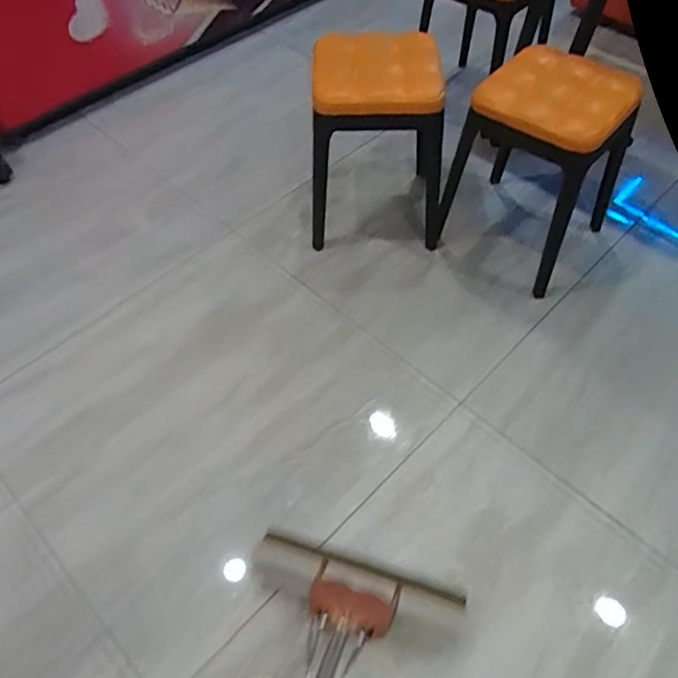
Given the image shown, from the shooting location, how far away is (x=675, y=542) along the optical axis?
3.428 feet

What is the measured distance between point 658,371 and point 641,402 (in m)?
0.104

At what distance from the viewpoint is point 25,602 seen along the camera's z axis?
1029mm

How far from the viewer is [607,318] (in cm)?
135.2

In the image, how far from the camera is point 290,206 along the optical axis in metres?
1.546

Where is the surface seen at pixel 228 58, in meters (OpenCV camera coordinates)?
(-0.406, -1.030, 2.084)

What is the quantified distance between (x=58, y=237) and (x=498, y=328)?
1.180m

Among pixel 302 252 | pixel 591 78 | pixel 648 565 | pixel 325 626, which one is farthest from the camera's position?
pixel 302 252

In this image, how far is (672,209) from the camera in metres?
1.645

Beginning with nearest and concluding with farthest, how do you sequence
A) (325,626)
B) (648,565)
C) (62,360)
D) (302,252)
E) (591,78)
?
1. (325,626)
2. (648,565)
3. (591,78)
4. (62,360)
5. (302,252)

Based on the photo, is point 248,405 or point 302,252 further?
point 302,252

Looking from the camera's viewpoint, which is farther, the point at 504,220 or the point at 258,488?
the point at 504,220

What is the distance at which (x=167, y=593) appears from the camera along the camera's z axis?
1.017 meters

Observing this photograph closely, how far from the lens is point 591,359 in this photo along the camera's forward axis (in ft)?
4.223

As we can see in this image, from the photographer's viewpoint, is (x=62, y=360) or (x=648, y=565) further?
(x=62, y=360)

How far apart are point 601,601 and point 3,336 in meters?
1.404

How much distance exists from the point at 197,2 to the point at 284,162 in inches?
28.50

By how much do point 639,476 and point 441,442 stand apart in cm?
39.0

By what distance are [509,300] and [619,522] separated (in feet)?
1.805

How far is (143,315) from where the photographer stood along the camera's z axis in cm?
143.5

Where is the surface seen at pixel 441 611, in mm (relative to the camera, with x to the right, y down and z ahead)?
(167, 446, 929)

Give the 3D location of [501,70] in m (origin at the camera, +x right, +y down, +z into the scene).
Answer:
(0.351, -0.581, 1.229)

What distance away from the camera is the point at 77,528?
3.633ft
